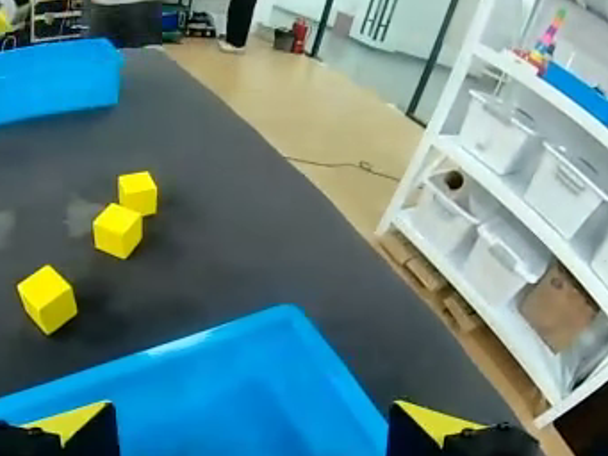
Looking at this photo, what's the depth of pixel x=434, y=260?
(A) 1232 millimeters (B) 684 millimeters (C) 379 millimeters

A

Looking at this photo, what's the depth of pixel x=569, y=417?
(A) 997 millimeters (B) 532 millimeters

A

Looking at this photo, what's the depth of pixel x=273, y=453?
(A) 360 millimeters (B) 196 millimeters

B

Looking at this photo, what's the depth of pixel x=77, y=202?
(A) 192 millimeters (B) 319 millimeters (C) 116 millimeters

B

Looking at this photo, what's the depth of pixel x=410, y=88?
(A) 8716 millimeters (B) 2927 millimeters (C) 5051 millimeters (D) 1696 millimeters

B

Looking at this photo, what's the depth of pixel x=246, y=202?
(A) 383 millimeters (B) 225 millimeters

A

